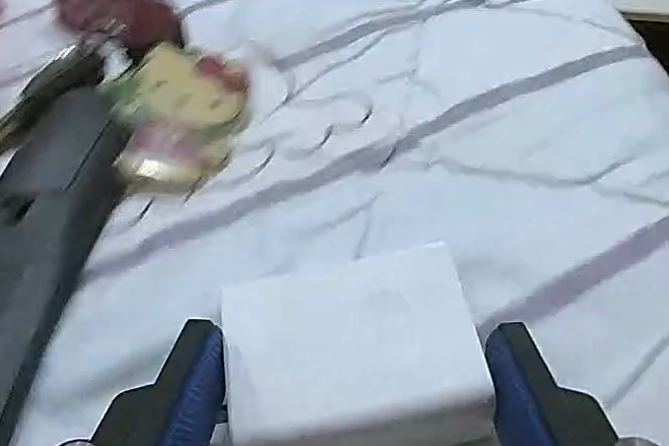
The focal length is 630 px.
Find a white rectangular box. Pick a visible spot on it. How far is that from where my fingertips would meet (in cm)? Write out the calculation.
Where the fingertips would meet: pixel (357, 353), depth ≈ 12.9 cm
White rectangular box: pixel (352, 357), depth ≈ 11.0 cm
Forward = object depth - fingertip depth = 11.0 - 12.9 = -1.9 cm
Right of the fingertips ≈ -0.1 cm
Down from the fingertips ≈ -0.5 cm
Total distance = sqrt(forward^2 + right^2 + down^2) = sqrt((-1.9)^2 + (-0.1)^2 + (-0.5)^2) = 2.0 cm
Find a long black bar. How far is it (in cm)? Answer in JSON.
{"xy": [8, 255], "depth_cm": 14.7}
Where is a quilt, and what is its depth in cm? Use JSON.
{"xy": [465, 115], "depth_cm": 18.9}
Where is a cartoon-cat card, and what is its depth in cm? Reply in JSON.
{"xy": [182, 104], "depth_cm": 19.5}
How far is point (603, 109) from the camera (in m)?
0.187
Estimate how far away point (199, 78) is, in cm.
20.3
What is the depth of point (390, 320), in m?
0.114
